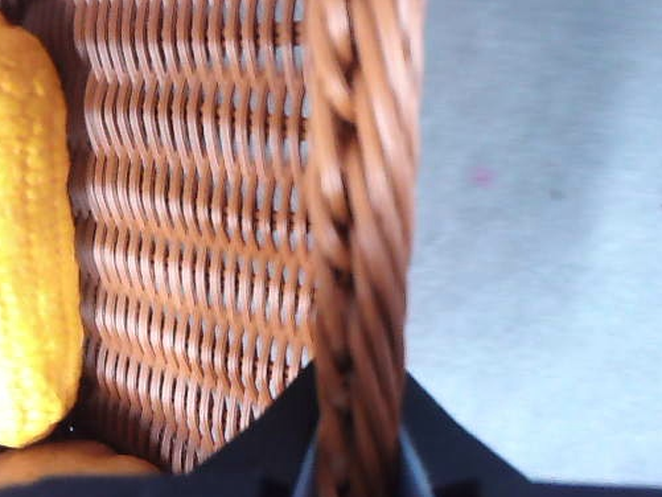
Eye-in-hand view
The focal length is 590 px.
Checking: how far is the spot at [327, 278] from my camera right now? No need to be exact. Looks like 9 cm.
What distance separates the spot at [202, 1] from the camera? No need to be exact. Around 17 cm.
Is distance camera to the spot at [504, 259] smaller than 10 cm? No.
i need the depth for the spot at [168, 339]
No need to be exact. 20 cm, roughly.
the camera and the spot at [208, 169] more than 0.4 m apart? No.
